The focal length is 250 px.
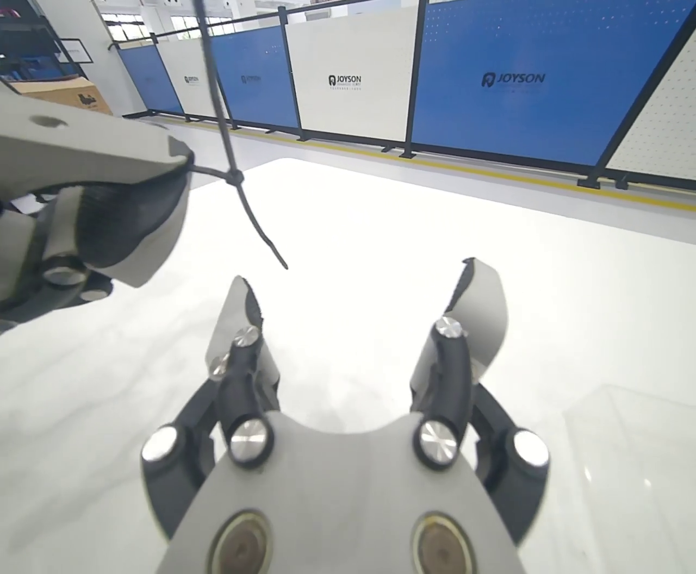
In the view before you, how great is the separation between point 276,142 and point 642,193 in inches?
115.75

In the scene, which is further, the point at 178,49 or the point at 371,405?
the point at 178,49

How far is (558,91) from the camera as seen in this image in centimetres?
137.2

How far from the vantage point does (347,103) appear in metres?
2.244

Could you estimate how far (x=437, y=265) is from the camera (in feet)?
1.014

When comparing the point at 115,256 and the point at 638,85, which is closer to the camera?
the point at 115,256

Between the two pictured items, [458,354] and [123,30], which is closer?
[458,354]

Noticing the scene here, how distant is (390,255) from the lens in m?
0.325

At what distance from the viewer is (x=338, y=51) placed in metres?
2.017

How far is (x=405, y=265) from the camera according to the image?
1.022 ft

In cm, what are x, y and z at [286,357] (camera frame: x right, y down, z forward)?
(-7.5, 8.4, 22.8)

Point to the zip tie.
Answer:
(234, 176)

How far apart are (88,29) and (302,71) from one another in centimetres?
315.0

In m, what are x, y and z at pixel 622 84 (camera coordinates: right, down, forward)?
(1.274, -0.917, 1.197)

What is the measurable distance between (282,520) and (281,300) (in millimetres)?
240

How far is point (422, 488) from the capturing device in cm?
5.1

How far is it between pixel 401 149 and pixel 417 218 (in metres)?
2.139

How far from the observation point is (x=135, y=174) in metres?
0.078
